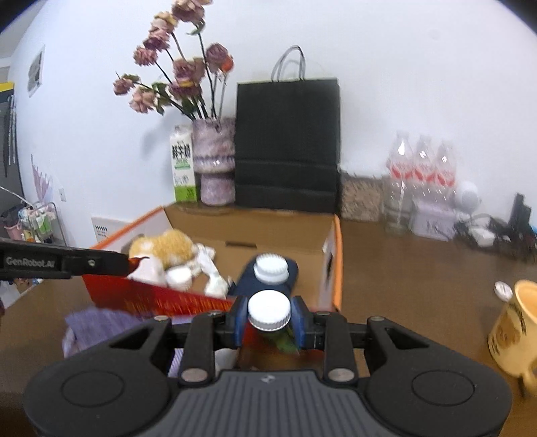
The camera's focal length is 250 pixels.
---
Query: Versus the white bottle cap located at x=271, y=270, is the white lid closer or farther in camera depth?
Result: Closer.
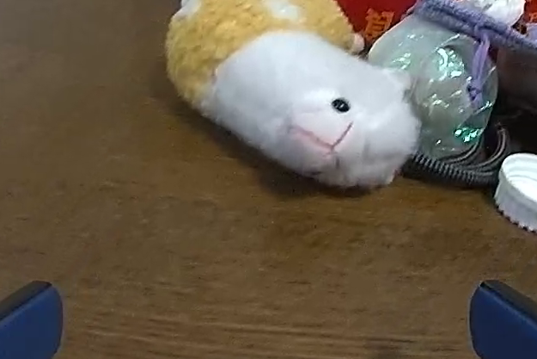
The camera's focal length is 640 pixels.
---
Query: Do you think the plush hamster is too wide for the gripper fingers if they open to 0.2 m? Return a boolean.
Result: False
